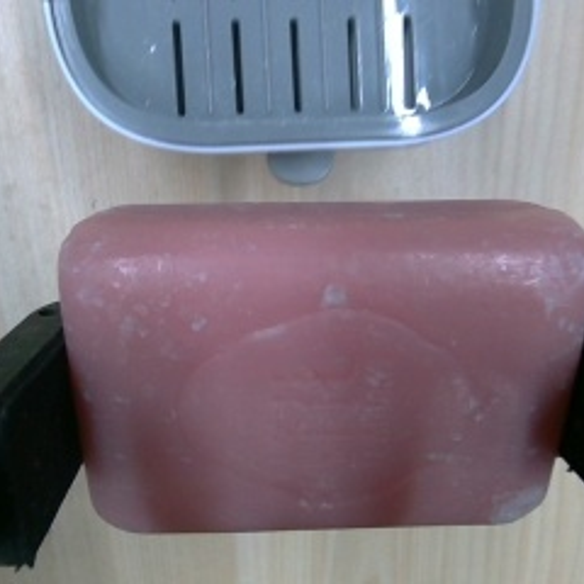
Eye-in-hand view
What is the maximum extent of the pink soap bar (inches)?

Roughly 2.9 inches.

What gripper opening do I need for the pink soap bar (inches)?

The pink soap bar: about 2.0 inches.

